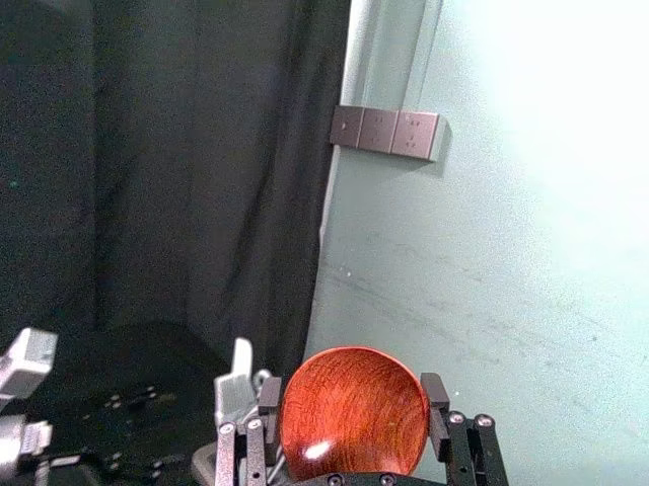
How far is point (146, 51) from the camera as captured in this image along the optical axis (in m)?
0.70

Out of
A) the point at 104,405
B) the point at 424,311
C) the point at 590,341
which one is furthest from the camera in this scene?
the point at 424,311

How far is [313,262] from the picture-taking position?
0.98 metres

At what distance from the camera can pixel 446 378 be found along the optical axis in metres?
0.80

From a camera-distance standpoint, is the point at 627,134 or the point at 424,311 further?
the point at 424,311

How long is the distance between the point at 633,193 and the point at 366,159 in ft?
1.62

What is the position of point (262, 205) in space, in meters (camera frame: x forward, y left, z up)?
(0.917, 0.141, 0.089)

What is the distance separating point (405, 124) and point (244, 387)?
0.61m

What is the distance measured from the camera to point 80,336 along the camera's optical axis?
0.80m

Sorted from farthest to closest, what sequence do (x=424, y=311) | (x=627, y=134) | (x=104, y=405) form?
1. (x=424, y=311)
2. (x=627, y=134)
3. (x=104, y=405)

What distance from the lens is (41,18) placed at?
0.60 meters

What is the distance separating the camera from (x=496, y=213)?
719 mm

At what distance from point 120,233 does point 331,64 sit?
1.862ft

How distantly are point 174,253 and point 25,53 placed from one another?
430 mm

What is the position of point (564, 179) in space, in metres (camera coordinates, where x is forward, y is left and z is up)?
(0.645, -0.391, 0.105)

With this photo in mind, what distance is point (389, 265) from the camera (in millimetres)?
876

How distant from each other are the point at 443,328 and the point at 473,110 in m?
0.42

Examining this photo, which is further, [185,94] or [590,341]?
[185,94]

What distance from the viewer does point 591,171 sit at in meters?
0.62

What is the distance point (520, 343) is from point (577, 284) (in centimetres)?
14.2

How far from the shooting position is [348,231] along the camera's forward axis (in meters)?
0.95

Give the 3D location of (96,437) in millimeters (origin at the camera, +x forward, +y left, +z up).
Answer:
(414, 237, -203)
